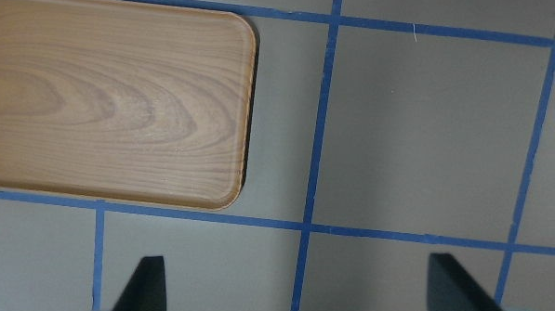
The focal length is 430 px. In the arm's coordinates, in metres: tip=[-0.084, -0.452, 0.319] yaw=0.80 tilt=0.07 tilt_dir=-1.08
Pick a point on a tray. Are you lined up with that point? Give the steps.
Tray: pixel (101, 97)
Spot straight below the gripper: (277, 112)
Error right in the picture ≈ -0.195 m
Error up in the picture ≈ 0.020 m
Picture right, in the arm's axes = (cos(yaw), sin(yaw)) = (cos(0.80), sin(0.80)) = (0.697, 0.717)
Picture up, in the arm's axes = (-sin(yaw), cos(yaw)) = (-0.717, 0.697)
Move = error right × picture right + error up × picture up = -0.195 × (0.697, 0.717) + 0.020 × (-0.717, 0.697) = (-0.150, -0.126) m
Target = tip + move = (-0.084, -0.452) + (-0.150, -0.126) = (-0.234, -0.578) m
Distance to move = √((-0.150)² + (-0.126)²) = 0.196 m
Lined up (within 0.02 m)? 0.196 ≥ 0.02, so no
